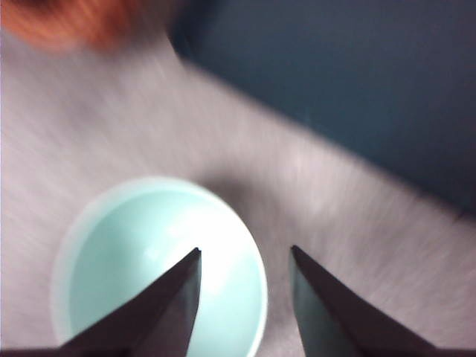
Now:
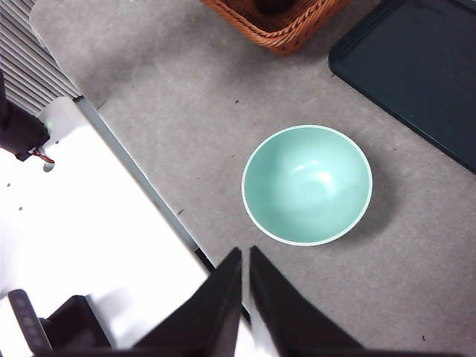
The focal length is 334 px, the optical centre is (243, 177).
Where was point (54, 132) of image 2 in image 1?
out of view
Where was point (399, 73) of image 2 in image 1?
[278, 44]
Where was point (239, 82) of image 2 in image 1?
[47, 103]
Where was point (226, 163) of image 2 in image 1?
[53, 244]
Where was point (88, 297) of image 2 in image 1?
out of view
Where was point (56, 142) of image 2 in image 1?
out of view
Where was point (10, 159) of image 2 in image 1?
out of view
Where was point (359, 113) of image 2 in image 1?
[235, 120]
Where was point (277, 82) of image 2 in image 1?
[105, 91]
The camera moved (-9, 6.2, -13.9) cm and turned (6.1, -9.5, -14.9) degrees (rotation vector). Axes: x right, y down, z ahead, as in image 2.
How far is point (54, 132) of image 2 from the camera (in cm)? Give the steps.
Same point in image 1: out of view, so can't triangulate
Depth ≈ 50.8 cm
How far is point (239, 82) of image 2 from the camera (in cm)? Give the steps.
Same point in image 1: (47, 103)
Lens distortion: small
With the camera's turn undone = (47, 103) rotated by (-6.1, 9.5, 14.9) degrees = (137, 107)
Disparity in x = 137 − 239 = -102 px
Pixels from centre = 137 − 243 = -106 px
Depth = (focal length × move right − pixels from centre × move ahead) ÷ disparity = (334 × (-9) − (-106) × (-13.9)) ÷ (-102) = (-3006 − 1473.4) ÷ (-102) = -4479.4 ÷ (-102) = 43.9 cm
